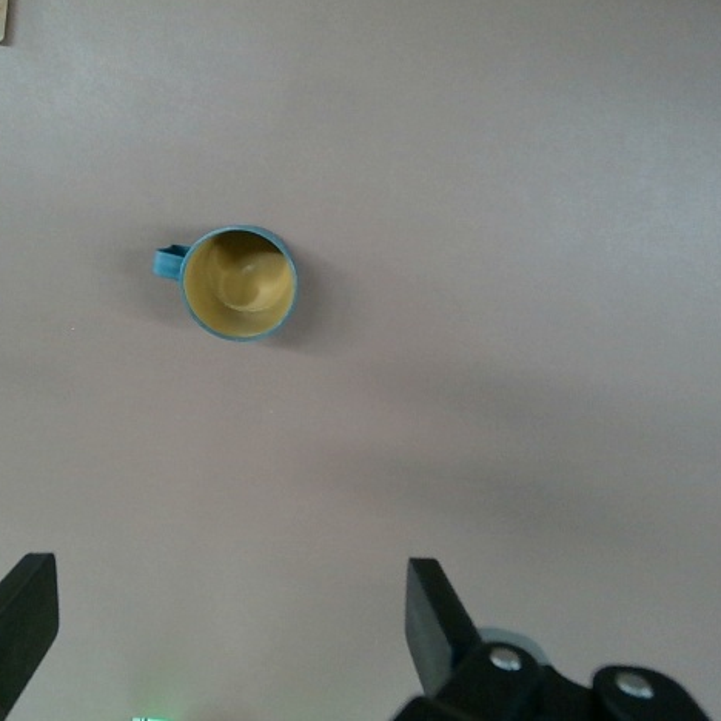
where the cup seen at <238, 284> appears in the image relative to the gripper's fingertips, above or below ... above
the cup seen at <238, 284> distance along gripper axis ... 36.3 cm
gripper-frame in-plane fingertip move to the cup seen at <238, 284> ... left: 1.9 cm and up: 7.8 cm
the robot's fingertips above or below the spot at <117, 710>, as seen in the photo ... above
